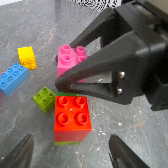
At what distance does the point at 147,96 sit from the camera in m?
0.099

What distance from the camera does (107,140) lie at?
18.0cm

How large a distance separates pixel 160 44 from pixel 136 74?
0.069ft

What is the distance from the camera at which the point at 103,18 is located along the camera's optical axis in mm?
108

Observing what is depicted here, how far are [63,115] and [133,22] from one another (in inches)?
3.57

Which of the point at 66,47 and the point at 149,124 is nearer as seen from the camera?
the point at 66,47

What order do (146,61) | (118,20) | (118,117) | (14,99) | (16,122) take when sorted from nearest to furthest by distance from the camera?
(146,61)
(118,20)
(16,122)
(14,99)
(118,117)

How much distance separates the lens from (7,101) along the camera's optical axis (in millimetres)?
177

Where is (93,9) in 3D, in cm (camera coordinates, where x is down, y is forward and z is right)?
(-40.5, 60.7, 5.4)

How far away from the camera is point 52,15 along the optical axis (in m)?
0.429

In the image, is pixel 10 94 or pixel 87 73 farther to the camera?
pixel 10 94

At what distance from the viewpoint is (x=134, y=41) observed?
0.073m

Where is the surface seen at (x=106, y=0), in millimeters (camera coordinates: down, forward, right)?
(-411, 561, 112)

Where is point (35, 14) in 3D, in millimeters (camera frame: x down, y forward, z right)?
(-271, 410, -204)

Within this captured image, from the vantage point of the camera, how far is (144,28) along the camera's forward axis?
0.080 metres

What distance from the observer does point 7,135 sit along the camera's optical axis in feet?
0.483

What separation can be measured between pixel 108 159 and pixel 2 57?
309 millimetres

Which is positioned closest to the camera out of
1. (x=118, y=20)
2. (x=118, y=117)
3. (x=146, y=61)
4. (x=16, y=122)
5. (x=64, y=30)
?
(x=146, y=61)

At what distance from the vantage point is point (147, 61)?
0.073 metres

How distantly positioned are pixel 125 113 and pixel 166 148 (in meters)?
0.079

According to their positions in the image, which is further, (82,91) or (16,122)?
(16,122)

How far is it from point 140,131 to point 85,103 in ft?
0.530

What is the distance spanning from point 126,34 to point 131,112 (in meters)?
0.184
